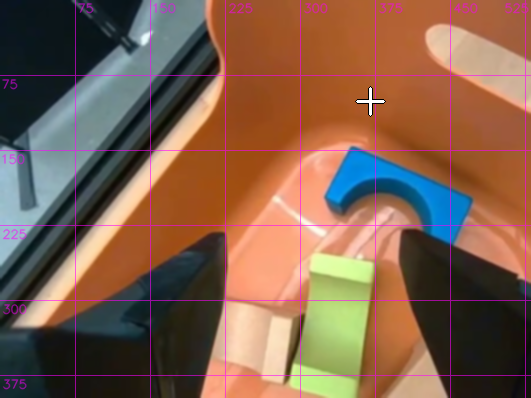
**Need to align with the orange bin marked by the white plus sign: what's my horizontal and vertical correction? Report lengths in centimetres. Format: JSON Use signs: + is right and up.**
{"right_cm": 3.4, "up_cm": 3.2}

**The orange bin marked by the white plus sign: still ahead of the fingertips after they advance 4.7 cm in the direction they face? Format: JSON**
{"answer": true}

